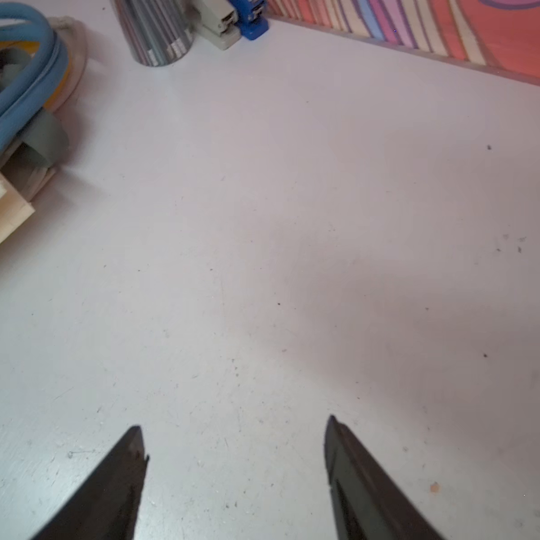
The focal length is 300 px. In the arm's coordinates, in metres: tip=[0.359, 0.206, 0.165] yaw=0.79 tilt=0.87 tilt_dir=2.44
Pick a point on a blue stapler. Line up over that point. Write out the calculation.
Blue stapler: pixel (253, 25)
Where the gripper would land: (259, 422)
Error right in the image ~ -0.001 m
Error up in the image ~ 0.429 m
Image right, in the arm's axes = (cos(yaw), sin(yaw)) = (cos(0.79), sin(0.79)) = (0.704, 0.710)
Image up, in the arm's axes = (-sin(yaw), cos(yaw)) = (-0.710, 0.704)
Move = error right * image right + error up * image up = -0.001 * (0.704, 0.710) + 0.429 * (-0.710, 0.704) = (-0.305, 0.301) m
New position = tip + move = (0.359, 0.206) + (-0.305, 0.301) = (0.054, 0.507) m
Distance to move = sqrt((-0.305)**2 + 0.301**2) = 0.429 m
Already lined up (within 0.02 m)? 0.429 >= 0.02, so no
